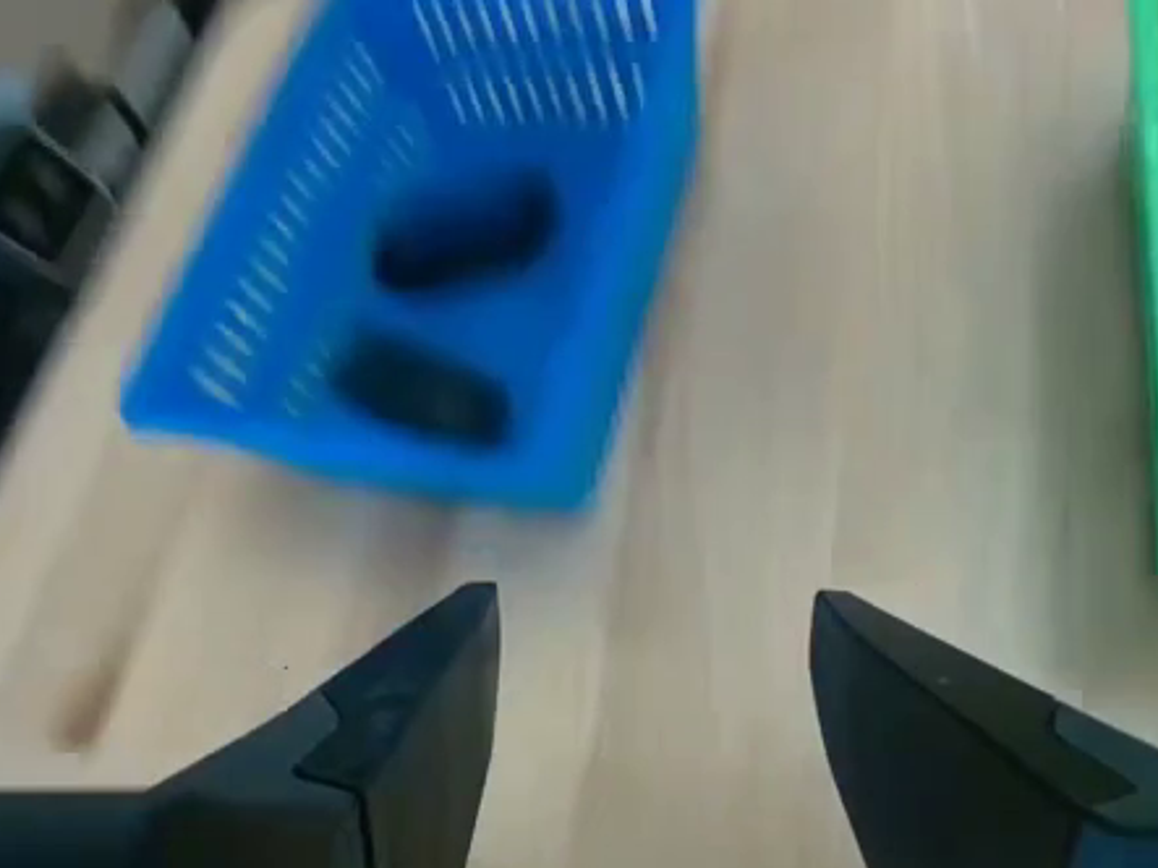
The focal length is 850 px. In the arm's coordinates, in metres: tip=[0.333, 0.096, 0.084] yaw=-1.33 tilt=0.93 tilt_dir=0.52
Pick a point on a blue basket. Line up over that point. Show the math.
Blue basket: pixel (443, 90)
Going straight down, the gripper lands at: (766, 740)
Gap right in the picture ≈ -0.075 m
Gap up in the picture ≈ 0.198 m
Picture right, in the arm's axes = (cos(yaw), sin(yaw)) = (cos(-1.33), sin(-1.33)) = (0.238, -0.971)
Picture up, in the arm's axes = (-sin(yaw), cos(yaw)) = (0.971, 0.238)
Move = gap right · picture right + gap up · picture up = -0.075 · (0.238, -0.971) + 0.198 · (0.971, 0.238) = (0.174, 0.120) m
Goal = tip + move = (0.333, 0.096) + (0.174, 0.120) = (0.507, 0.216) m
Distance to move = √(0.174² + 0.120²) = 0.211 m
Lined up already (within 0.02 m)? 0.211 ≥ 0.02, so no
